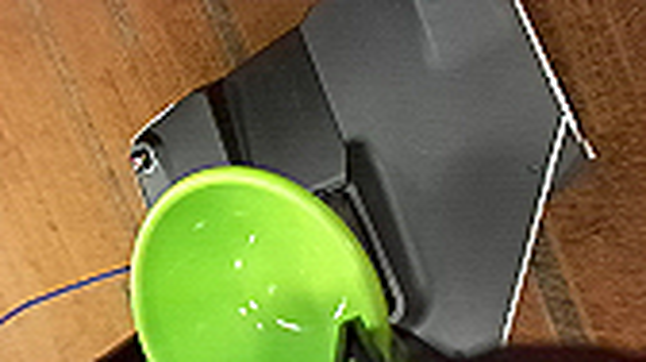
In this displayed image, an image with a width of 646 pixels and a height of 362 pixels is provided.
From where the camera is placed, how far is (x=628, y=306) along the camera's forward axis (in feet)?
2.001

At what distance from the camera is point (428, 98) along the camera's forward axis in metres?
0.394

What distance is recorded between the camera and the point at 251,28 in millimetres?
785

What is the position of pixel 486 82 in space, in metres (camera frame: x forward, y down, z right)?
(0.366, -0.103, 0.173)

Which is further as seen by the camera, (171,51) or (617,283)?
(171,51)

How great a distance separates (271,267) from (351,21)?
1.149ft

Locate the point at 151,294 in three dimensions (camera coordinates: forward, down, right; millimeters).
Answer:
(139, 46, -68)

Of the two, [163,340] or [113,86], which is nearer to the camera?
[163,340]

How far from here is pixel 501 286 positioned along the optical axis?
0.379m

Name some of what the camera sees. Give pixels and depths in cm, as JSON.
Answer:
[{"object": "green bowl", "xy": [251, 259], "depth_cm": 15.9}]

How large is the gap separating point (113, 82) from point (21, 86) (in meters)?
0.498

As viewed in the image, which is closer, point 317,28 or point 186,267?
point 186,267

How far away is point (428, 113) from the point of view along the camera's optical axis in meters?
0.395

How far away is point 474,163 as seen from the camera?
0.380 metres

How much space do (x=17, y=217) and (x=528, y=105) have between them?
1894 millimetres

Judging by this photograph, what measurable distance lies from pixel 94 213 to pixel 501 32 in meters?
1.347

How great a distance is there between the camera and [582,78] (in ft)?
1.799

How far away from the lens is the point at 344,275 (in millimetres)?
140
